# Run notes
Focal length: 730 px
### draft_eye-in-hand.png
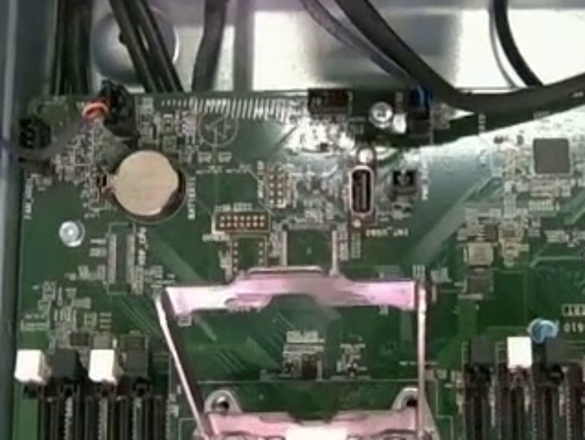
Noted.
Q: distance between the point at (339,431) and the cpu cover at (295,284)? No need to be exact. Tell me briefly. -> Straight line: 5 cm.
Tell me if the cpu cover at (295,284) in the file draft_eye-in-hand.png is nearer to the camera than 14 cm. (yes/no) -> No
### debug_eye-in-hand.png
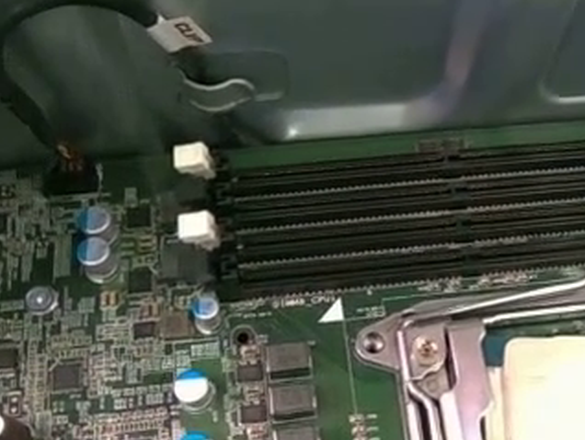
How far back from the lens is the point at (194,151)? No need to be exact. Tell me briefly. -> Its depth is about 19 cm.
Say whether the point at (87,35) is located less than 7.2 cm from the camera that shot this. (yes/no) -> No
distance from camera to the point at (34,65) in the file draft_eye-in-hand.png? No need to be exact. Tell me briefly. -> Close to 25 cm.
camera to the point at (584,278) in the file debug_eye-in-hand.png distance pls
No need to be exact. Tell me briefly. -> Looks like 18 cm.
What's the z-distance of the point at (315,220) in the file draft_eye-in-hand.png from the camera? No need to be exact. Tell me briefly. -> Roughly 22 cm.
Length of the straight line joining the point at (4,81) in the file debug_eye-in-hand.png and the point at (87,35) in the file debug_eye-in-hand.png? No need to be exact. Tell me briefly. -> About 2 cm.
